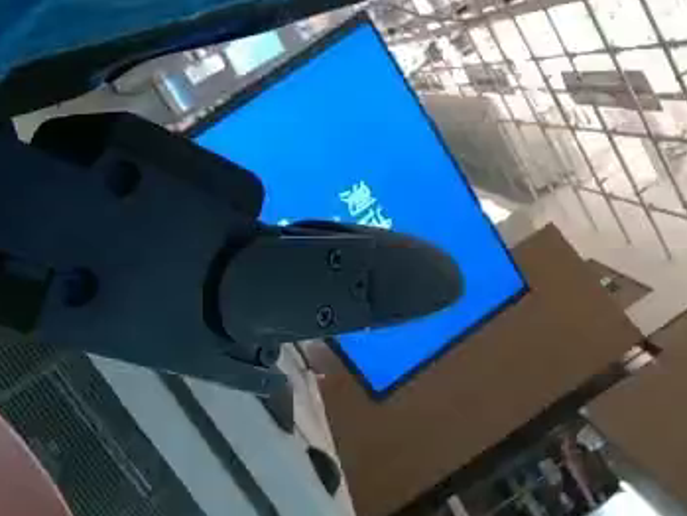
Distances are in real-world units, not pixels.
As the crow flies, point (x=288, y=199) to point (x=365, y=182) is 11.1 cm.
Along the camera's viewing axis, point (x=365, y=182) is 105.0 cm out.
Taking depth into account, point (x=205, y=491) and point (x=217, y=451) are 5.5 cm apart.
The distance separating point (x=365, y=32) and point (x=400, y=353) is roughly 46.1 cm.
